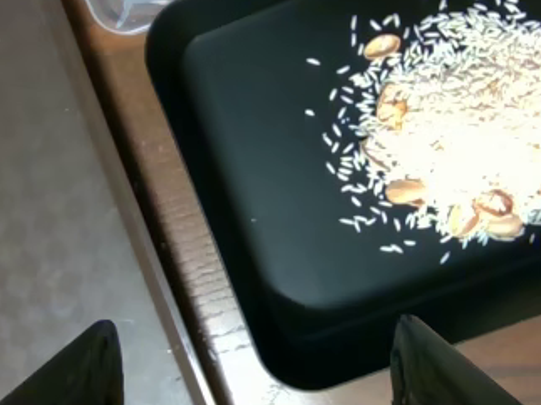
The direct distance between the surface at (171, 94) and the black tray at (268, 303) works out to 5 inches.
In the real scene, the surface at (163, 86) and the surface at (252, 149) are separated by 2 inches, point to point.
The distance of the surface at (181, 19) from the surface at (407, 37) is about 4 inches.
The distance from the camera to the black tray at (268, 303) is 11 inches.
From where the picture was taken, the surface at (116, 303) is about 11 inches away.
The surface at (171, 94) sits 10 inches from the camera.
